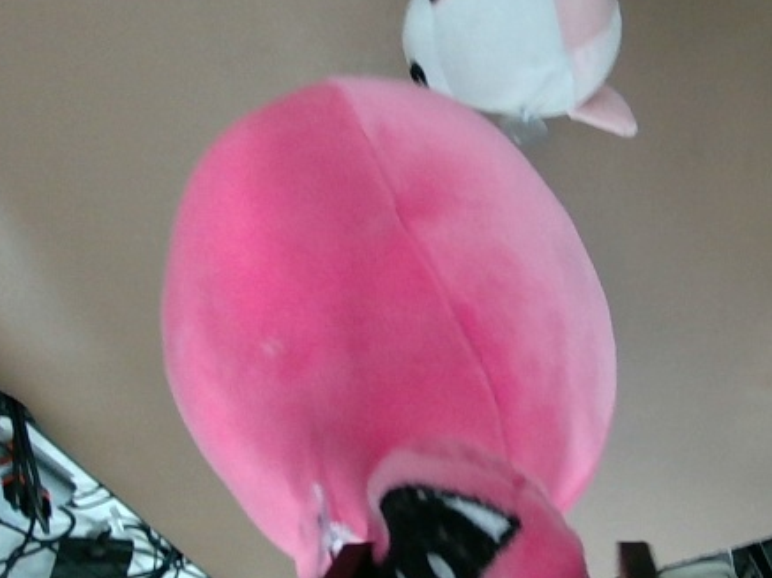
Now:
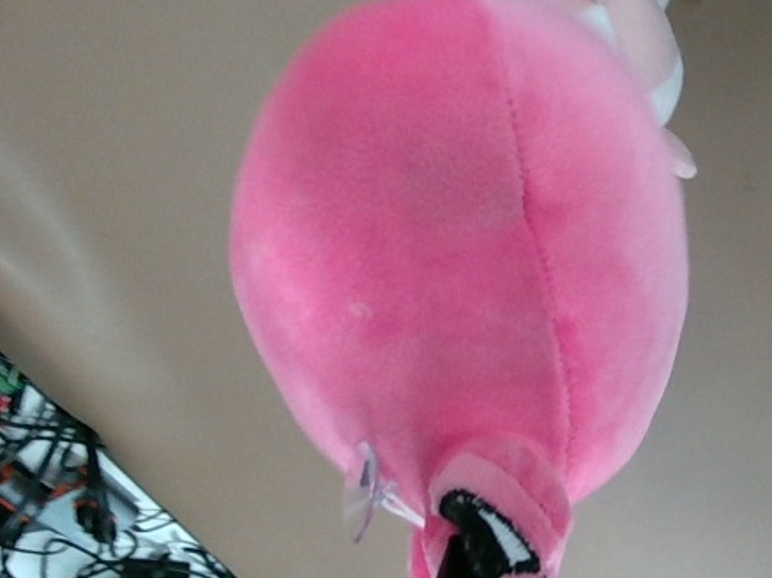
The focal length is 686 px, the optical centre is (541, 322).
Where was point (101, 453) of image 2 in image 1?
[31, 427]
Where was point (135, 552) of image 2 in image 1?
[72, 530]
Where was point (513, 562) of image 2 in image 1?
moved
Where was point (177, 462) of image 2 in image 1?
[113, 435]
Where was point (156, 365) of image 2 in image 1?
[85, 333]
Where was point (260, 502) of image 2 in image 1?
[204, 476]
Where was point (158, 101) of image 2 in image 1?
[73, 50]
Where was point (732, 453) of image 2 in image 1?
[682, 421]
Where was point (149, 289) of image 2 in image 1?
[74, 252]
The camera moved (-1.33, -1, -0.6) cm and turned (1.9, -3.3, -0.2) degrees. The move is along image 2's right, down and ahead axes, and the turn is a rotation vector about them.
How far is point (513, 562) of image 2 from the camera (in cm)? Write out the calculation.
Same point in image 1: it moved, so can't triangulate
Depth ≈ 13.2 cm
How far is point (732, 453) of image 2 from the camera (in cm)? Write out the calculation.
Same point in image 1: (682, 421)
Lens distortion: small
Without the rotation = (682, 421) rotated by (-1.9, 3.3, 0.2) degrees = (724, 446)
Disparity in x = 724 − 732 = -8 px, too small to triangulate
Depth ≈ 97.8 cm
